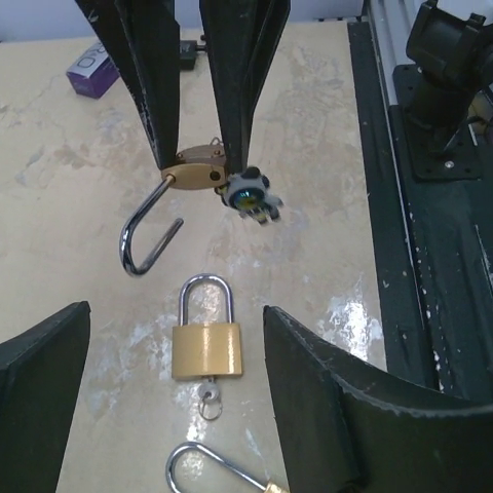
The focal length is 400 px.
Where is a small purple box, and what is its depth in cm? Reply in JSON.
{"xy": [90, 70], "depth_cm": 58.8}
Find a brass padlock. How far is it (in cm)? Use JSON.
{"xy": [198, 169], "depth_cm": 17.9}
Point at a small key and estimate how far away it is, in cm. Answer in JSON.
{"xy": [212, 394], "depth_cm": 36.3}
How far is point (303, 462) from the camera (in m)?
0.095
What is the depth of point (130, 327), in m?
0.418
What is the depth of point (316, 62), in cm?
59.1
